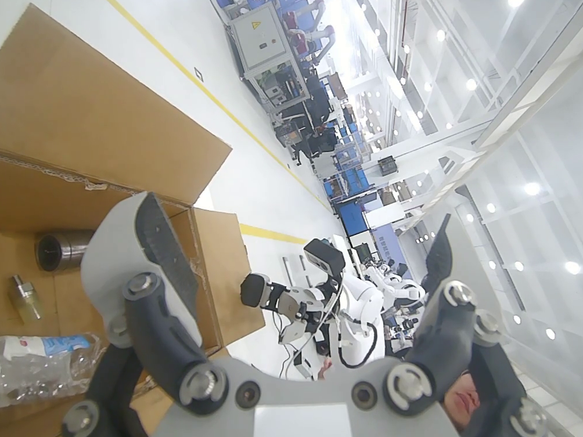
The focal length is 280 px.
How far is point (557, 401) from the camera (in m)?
6.582
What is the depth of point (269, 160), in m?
4.058
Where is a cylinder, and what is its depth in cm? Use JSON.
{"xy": [62, 250], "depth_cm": 34.6}
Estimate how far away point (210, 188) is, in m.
2.168
